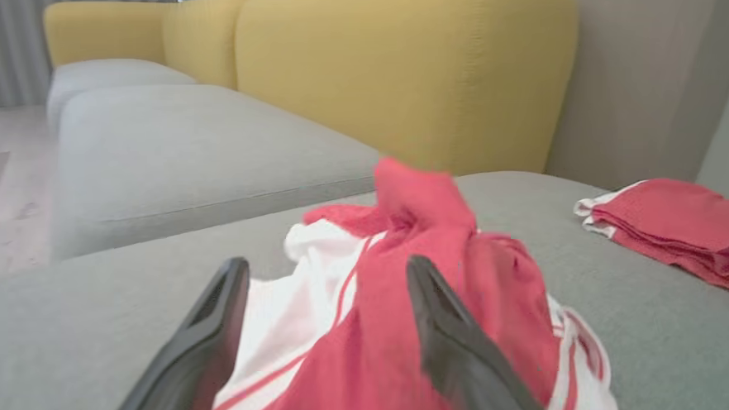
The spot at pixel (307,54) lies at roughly 1.072 meters from the camera.
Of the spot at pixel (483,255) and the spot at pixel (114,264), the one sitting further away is the spot at pixel (114,264).
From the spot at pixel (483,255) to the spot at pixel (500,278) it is 0.010 meters.
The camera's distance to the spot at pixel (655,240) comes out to 0.383 meters.
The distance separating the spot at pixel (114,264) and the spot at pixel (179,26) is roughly 2.098 meters.
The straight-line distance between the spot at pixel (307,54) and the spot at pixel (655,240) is 0.907 meters.
